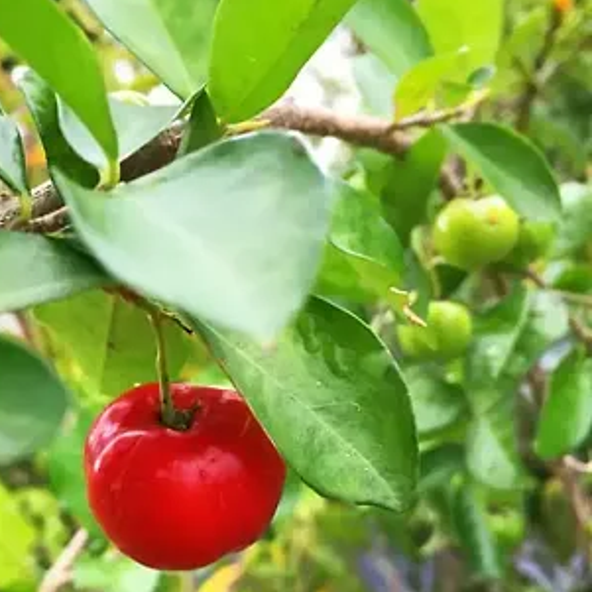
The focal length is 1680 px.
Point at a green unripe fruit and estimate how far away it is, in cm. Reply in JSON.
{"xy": [474, 233], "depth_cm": 28.1}
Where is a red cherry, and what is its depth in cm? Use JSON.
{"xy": [181, 476], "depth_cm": 20.9}
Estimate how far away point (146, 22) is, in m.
0.223
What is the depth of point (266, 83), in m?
0.205
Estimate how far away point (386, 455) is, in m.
0.206
